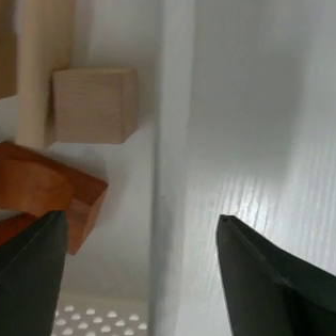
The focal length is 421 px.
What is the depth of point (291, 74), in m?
0.185
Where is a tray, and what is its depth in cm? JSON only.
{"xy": [164, 32], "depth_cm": 18.9}
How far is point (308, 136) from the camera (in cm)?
19.1
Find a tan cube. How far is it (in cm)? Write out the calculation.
Location: (95, 106)
Opposite edges: (51, 106), (138, 106)
Size in the image = 138 - 51 = 87 px
Physical size ≈ 3.8 cm
Distance from the camera = focal length * physical size / size in the image = 421 * 3.8 / 87 = 18.4 cm
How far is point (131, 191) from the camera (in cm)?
21.4
